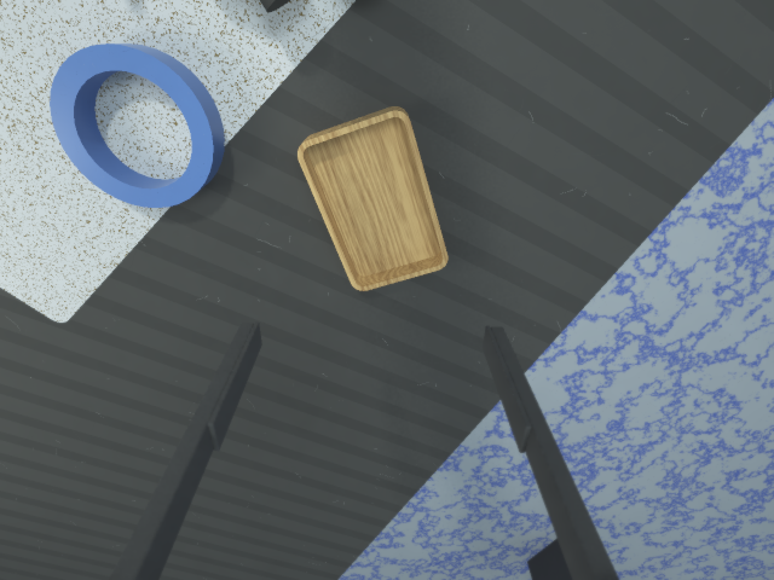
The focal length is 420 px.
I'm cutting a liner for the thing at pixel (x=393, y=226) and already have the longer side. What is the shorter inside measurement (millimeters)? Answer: 74 mm
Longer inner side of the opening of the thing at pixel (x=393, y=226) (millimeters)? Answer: 118 mm
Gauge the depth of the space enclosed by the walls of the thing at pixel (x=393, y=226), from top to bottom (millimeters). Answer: 18 mm
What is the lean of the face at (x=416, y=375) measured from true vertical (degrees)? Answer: 90 degrees
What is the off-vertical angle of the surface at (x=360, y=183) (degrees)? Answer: 90 degrees
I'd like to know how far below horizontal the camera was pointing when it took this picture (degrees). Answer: 59 degrees
